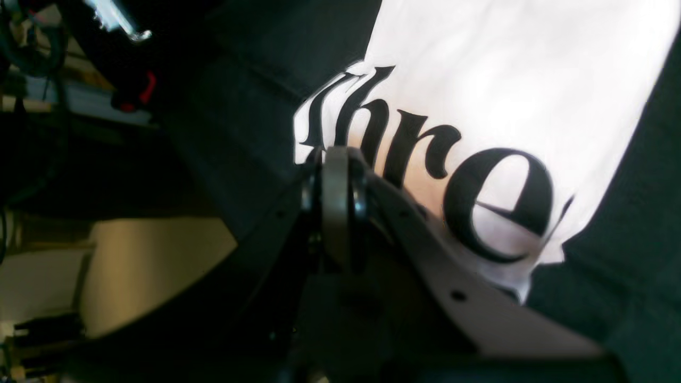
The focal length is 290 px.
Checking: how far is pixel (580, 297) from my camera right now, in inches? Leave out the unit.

6

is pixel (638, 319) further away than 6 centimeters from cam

yes

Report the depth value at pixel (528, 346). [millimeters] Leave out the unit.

46

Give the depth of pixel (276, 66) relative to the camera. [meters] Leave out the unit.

0.30

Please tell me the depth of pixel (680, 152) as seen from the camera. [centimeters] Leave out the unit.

14

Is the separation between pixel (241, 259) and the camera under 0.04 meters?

no

